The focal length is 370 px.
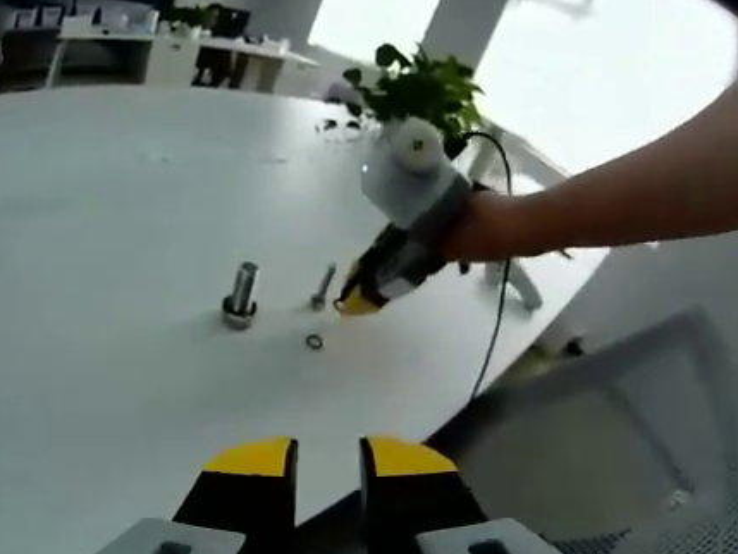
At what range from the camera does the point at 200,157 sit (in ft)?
1.946

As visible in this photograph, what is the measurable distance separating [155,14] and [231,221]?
3132mm

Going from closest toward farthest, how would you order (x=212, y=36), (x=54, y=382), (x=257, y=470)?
1. (x=257, y=470)
2. (x=54, y=382)
3. (x=212, y=36)

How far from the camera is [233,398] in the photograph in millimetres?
281

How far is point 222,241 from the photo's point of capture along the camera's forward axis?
434 millimetres

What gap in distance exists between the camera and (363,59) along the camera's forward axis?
332.5 centimetres

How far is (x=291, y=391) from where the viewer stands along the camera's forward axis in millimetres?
313

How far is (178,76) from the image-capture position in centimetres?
232.3

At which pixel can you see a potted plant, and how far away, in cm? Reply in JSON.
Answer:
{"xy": [424, 81], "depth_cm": 92.9}

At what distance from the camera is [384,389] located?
0.358 metres

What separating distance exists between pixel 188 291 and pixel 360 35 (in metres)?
3.893

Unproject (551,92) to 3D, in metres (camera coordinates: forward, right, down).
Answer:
(2.281, 1.436, -1.387)

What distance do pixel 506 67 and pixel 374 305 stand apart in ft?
9.565

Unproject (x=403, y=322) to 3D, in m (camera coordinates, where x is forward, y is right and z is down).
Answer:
(0.457, 0.044, 0.057)

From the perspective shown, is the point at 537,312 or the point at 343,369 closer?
the point at 343,369

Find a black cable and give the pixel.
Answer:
(496,331)

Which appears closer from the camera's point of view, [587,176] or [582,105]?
[587,176]

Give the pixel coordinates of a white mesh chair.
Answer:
(661, 425)

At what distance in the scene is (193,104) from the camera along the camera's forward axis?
832 mm

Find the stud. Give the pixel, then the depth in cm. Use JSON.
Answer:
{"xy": [241, 291], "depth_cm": 32.4}

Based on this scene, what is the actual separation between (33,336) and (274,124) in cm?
82.8
